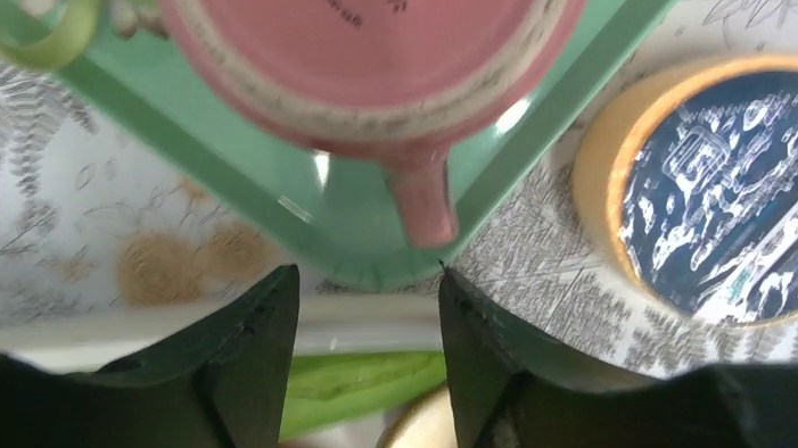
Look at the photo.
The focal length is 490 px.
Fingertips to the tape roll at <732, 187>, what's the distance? Approximately 5.3 in
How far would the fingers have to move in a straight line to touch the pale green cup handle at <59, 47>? Approximately 5.7 in
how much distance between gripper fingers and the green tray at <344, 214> Approximately 2.8 in
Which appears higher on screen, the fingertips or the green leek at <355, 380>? The fingertips
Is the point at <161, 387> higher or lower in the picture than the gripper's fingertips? Lower
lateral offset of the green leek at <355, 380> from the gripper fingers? 0.2 in to the left
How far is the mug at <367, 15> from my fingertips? Approximately 3.2 in
